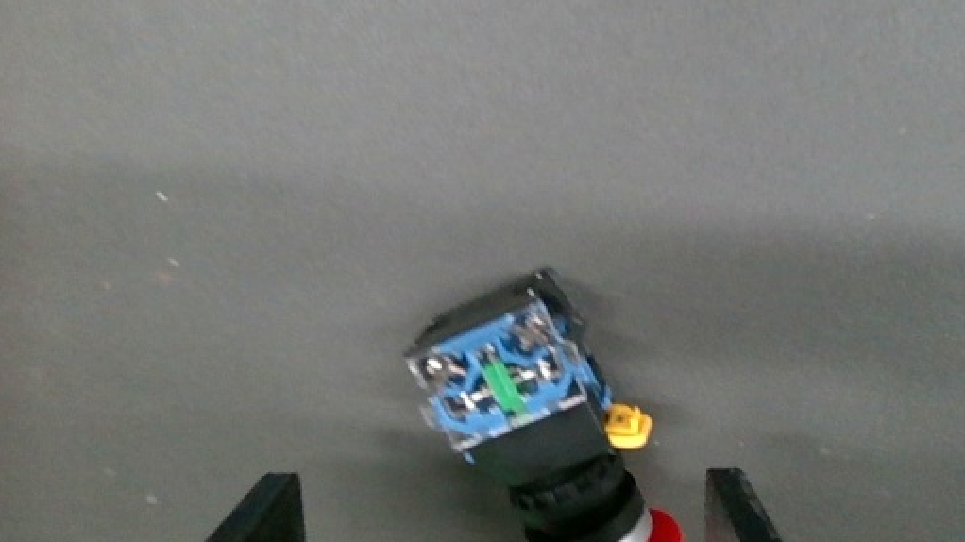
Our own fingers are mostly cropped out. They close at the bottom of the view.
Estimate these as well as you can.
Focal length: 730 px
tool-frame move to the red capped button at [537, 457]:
Right: 0.7 cm; up: 1.7 cm; back: 0.4 cm.
